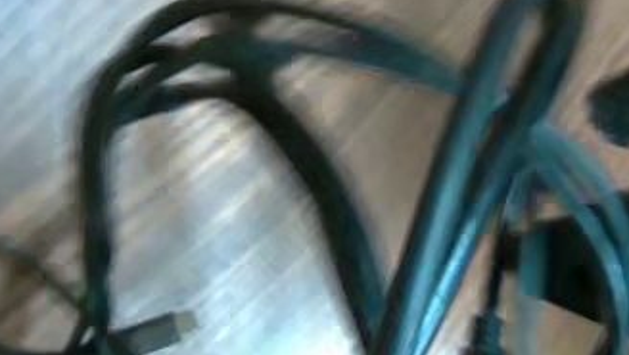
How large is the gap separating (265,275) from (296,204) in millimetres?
38

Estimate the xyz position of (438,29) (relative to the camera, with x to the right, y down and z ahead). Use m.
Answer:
(0.066, -0.077, 0.335)

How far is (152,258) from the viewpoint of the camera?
0.28m

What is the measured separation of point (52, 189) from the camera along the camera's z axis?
267 mm

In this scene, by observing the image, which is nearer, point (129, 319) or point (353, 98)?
point (129, 319)

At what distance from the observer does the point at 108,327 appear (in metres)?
0.28

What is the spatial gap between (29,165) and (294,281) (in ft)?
0.42

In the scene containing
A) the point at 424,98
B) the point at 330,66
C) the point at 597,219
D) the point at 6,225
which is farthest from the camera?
the point at 424,98

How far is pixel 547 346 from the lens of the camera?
1.253 ft

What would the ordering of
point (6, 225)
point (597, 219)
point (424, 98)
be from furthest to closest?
point (424, 98) > point (6, 225) > point (597, 219)

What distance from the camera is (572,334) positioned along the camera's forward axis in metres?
0.39

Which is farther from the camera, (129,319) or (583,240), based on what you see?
(129,319)

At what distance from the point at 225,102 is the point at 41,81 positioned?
0.248 ft

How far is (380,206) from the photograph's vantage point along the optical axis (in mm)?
328

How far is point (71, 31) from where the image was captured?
0.875 feet

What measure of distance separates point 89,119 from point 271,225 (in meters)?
0.09

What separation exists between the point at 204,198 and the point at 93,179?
4.8 cm

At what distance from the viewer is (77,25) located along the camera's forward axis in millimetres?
268

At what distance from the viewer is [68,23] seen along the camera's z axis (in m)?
0.27

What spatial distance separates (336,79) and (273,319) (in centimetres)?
12.3

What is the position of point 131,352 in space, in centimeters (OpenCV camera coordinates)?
(-8.3, 8.0, 28.2)

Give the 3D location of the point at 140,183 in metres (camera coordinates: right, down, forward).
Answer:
(-0.076, 0.003, 0.280)
